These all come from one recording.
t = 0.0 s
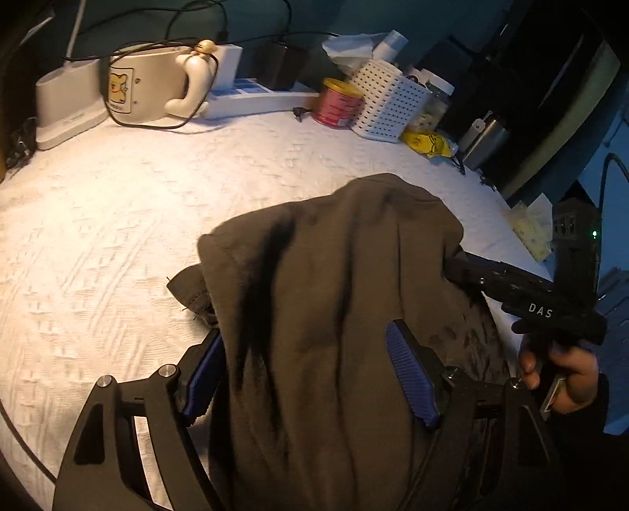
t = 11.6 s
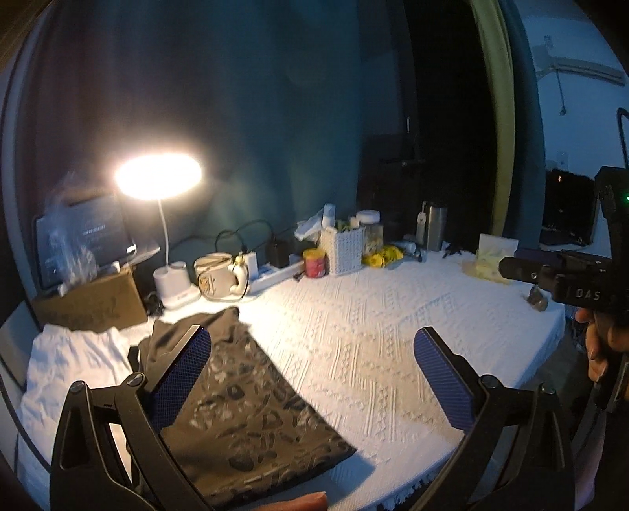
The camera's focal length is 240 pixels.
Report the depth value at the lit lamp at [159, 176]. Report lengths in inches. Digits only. 14.6
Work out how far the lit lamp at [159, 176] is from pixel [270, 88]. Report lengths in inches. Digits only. 12.0
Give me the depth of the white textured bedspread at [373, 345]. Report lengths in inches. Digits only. 15.4
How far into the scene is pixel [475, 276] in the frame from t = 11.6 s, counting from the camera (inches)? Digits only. 22.4
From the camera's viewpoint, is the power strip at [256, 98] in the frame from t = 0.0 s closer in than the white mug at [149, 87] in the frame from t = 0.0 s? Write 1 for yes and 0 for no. 0
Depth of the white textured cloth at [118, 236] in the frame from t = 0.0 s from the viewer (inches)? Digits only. 4.7
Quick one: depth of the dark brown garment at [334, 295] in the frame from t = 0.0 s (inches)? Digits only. 5.2
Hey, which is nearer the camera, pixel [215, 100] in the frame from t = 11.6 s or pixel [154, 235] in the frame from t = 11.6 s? pixel [215, 100] in the frame from t = 11.6 s
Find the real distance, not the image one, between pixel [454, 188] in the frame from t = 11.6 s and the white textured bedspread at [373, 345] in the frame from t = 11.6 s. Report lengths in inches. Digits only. 33.1
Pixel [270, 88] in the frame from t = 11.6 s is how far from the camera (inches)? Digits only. 17.0
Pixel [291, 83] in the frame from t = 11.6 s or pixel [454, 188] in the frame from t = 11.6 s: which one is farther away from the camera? pixel [454, 188] in the frame from t = 11.6 s
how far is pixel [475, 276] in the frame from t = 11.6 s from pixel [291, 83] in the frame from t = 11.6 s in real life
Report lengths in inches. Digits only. 27.0
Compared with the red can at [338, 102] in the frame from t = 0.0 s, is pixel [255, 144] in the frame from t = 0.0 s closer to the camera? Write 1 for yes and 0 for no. 1
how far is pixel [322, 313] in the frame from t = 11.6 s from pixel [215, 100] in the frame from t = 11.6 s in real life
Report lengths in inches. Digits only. 20.3
